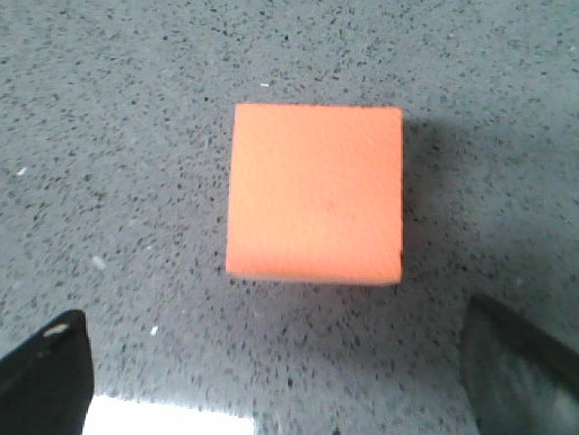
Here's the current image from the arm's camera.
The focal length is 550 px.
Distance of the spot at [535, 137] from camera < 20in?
Yes.
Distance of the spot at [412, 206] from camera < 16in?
Yes.
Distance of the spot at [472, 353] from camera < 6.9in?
Yes.
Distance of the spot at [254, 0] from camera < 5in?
No.
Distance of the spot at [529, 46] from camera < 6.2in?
No.
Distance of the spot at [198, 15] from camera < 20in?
Yes.
